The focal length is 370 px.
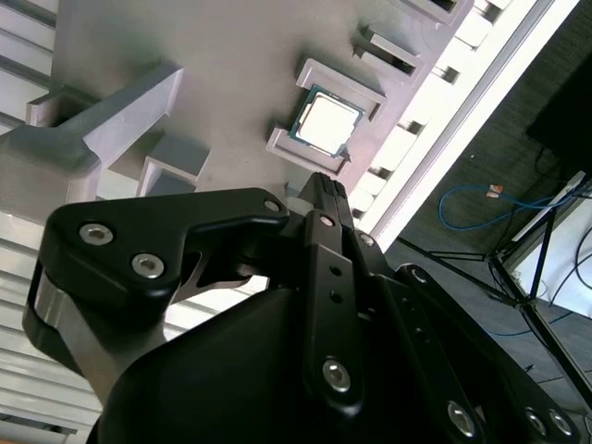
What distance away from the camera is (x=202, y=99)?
24.1 centimetres

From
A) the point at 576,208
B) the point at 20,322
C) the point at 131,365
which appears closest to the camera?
the point at 131,365

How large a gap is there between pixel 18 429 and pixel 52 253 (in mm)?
1048

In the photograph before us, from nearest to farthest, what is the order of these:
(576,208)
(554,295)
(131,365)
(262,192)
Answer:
(131,365) < (262,192) < (576,208) < (554,295)

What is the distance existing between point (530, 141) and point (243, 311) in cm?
133.1

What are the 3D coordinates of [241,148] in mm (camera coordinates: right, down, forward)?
(-38, -51, 259)

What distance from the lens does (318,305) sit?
7.8cm

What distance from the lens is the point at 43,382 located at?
1.397 feet

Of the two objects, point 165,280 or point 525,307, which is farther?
point 525,307

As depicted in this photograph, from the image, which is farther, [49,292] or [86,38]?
[86,38]

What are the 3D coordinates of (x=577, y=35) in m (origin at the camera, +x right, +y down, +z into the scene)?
(0.760, -0.496, 0.976)

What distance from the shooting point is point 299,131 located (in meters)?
0.24

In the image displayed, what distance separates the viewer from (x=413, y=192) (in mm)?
286

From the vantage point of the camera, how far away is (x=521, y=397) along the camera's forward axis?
8.2 cm

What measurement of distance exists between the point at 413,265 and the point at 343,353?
6.1cm

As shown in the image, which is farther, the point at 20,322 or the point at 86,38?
the point at 20,322

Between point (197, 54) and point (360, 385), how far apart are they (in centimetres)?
22.0

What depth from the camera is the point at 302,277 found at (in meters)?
0.10

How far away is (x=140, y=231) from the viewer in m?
0.08

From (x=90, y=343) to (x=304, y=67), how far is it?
0.19 m

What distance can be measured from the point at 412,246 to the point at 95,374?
4.190 feet

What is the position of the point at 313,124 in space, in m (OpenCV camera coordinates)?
(0.012, -0.061, 0.235)

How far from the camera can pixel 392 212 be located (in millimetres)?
296
